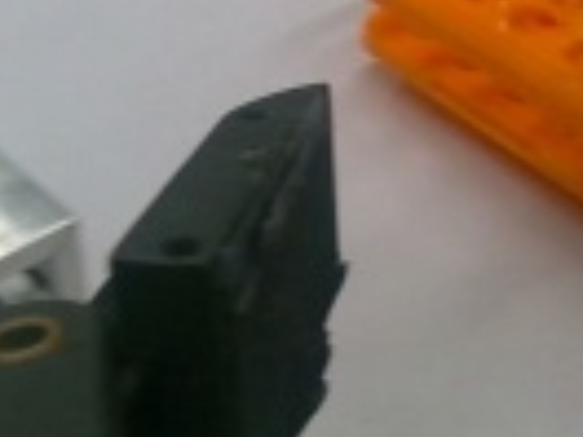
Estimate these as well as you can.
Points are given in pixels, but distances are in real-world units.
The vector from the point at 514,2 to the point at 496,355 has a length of 11.4 centimeters.
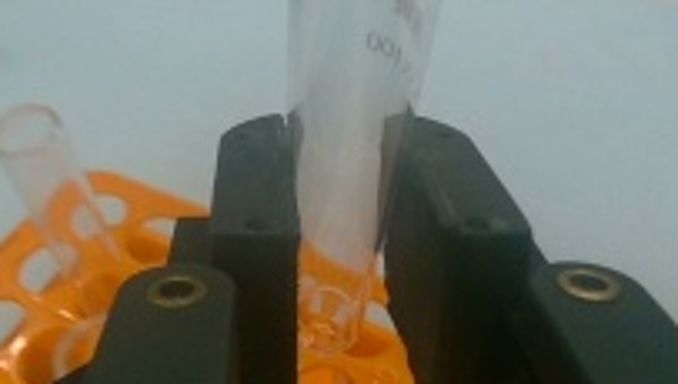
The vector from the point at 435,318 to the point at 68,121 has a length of 27.6 centimeters.
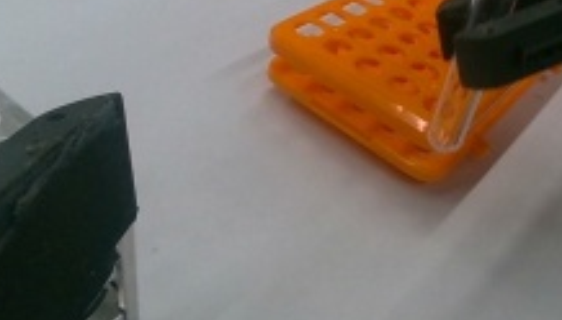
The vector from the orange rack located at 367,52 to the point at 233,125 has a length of 8.8 centimeters.
